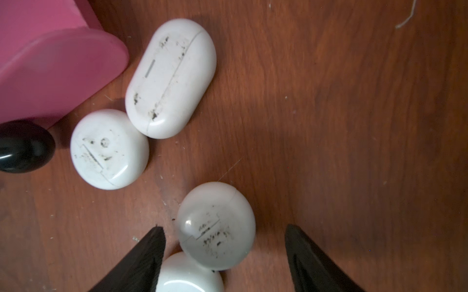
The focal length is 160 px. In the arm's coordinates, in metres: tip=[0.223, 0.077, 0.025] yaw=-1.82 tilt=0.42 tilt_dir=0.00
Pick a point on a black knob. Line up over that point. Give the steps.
Black knob: pixel (34, 143)
Going straight down, the gripper lands at: (228, 237)
Gap right in the picture ~ -0.117 m
Gap up in the picture ~ 0.051 m
Picture right, in the arm's axes = (cos(yaw), sin(yaw)) = (cos(-1.82), sin(-1.82)) = (-0.247, -0.969)
Picture up, in the arm's axes = (-sin(yaw), cos(yaw)) = (0.969, -0.247)
Move = gap right * picture right + gap up * picture up = -0.117 * (-0.247, -0.969) + 0.051 * (0.969, -0.247) = (0.078, 0.101) m
Target = tip + move = (0.223, 0.077) + (0.078, 0.101) = (0.301, 0.178) m
Distance to move = sqrt(0.078**2 + 0.101**2) = 0.128 m
Lined up before the move (within 0.02 m)? 0.128 >= 0.02, so no
